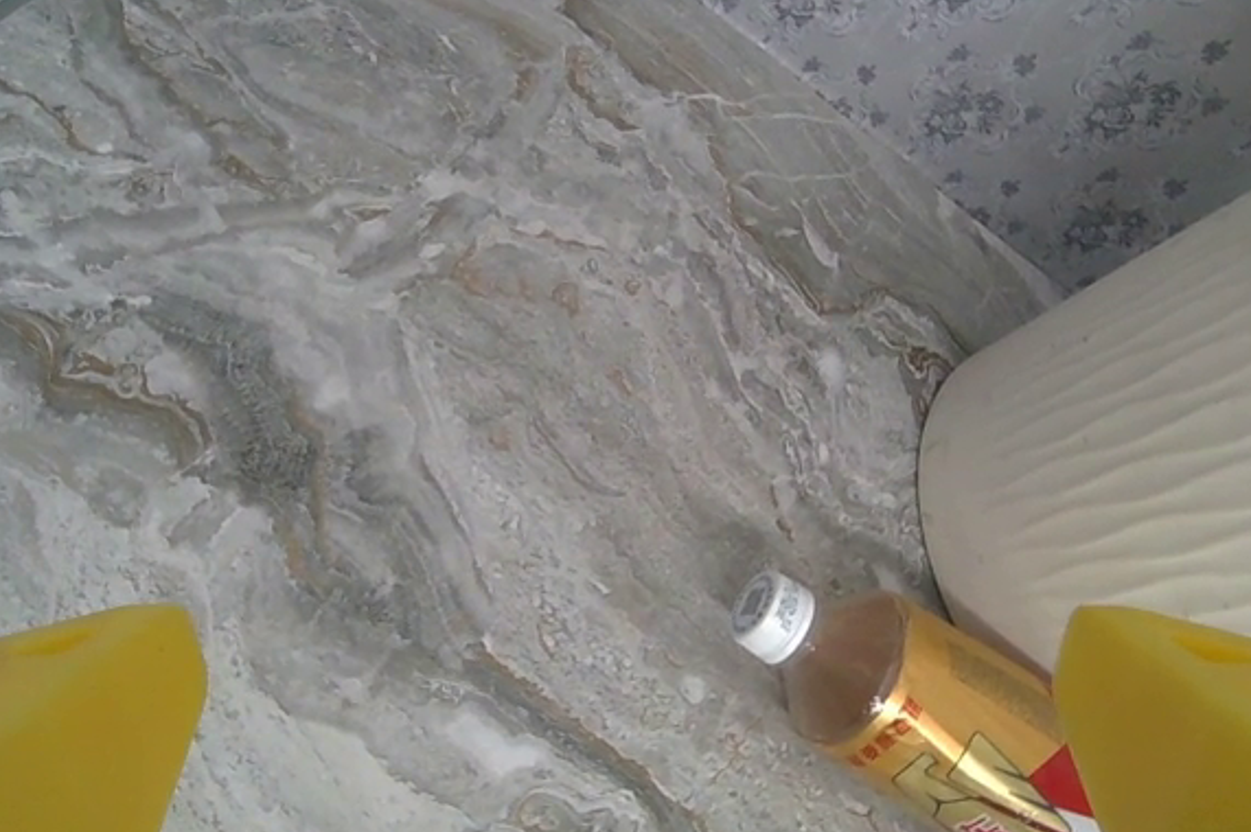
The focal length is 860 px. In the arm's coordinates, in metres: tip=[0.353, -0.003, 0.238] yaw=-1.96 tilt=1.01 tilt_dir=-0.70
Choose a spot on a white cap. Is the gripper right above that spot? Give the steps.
White cap: at (772, 614)
Where the gripper would land: (317, 741)
Error right in the picture: about 0.143 m
Error up in the picture: about 0.042 m
Picture right, in the arm's axes = (cos(yaw), sin(yaw)) = (cos(-1.96), sin(-1.96)) = (-0.379, -0.925)
Picture up, in the arm's axes = (-sin(yaw), cos(yaw)) = (0.925, -0.379)
Move = error right * picture right + error up * picture up = 0.143 * (-0.379, -0.925) + 0.042 * (0.925, -0.379) = (-0.015, -0.148) m
Target = tip + move = (0.353, -0.003) + (-0.015, -0.148) = (0.338, -0.151) m
Length of the move = sqrt((-0.015)^2 + (-0.148)^2) = 0.149 m
Lined up (within 0.02 m)? 0.149 >= 0.02, so no
